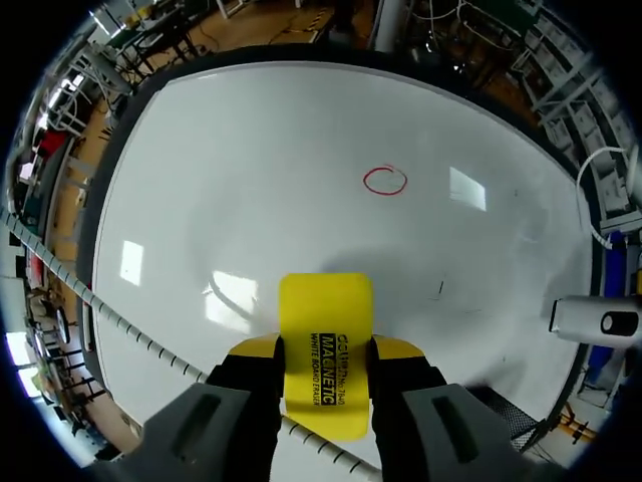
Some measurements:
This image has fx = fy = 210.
<question>Estimate how far from the lens pixel (x=425, y=189) is. Answer in a sentence.</question>
<answer>It's roughly 17 centimeters from the lens.</answer>
<question>Pixel (x=365, y=355) — depth? Answer in a sentence.</question>
<answer>That's 9 centimeters.</answer>
<question>Which is at a greater distance from the camera, pixel (x=315, y=362) or pixel (x=308, y=174)? Answer in a sentence.</question>
<answer>The farther one is pixel (x=308, y=174).</answer>
<question>am i right that pixel (x=307, y=293) is further from camera than pixel (x=354, y=203)
Return a boolean.</question>
<answer>False</answer>
<question>Quick check: how far is pixel (x=425, y=119) from pixel (x=354, y=203)? Tell me briefly.</question>
<answer>Just about 13 centimeters.</answer>
<question>How far into the scene is pixel (x=425, y=119), counting from the camera? Answer in a sentence.</question>
<answer>The camera is 18 centimeters from pixel (x=425, y=119).</answer>
